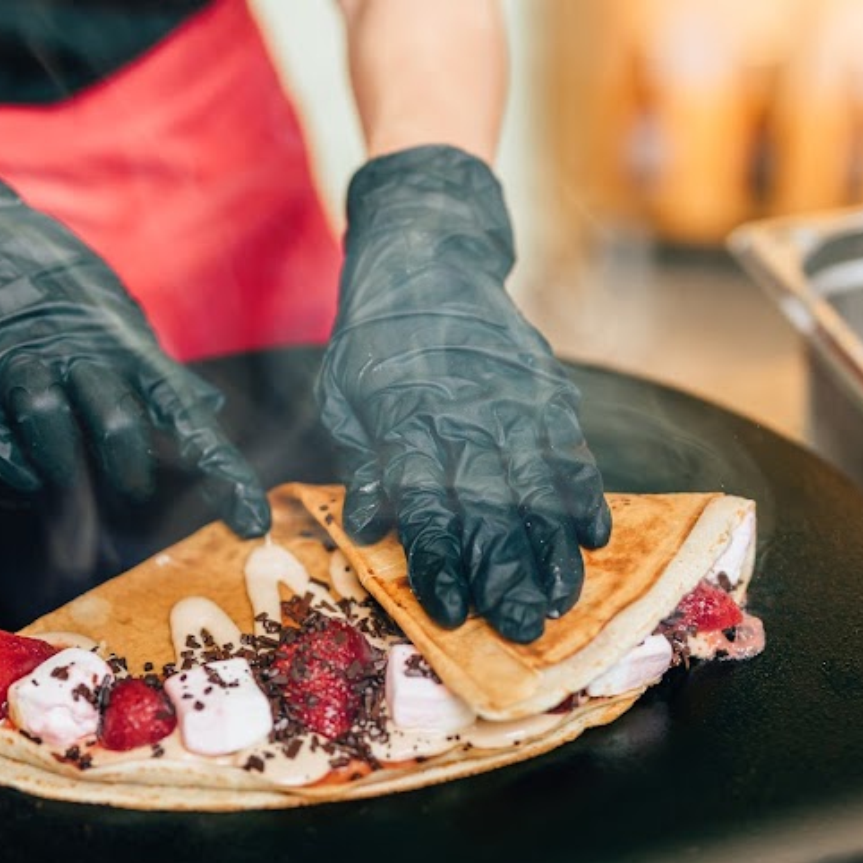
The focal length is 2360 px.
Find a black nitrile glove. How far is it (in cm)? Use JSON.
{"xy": [455, 400], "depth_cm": 89.6}
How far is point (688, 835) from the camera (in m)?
0.758
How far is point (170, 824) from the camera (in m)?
0.777
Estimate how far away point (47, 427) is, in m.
0.877
